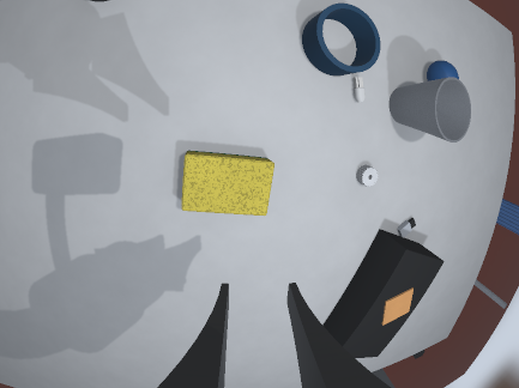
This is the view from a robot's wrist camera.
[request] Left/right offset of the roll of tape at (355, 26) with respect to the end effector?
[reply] right by 5.5 in
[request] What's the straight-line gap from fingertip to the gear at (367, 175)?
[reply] approximately 11.0 in
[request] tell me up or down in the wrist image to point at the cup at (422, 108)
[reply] up
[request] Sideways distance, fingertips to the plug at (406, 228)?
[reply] right by 11.0 in
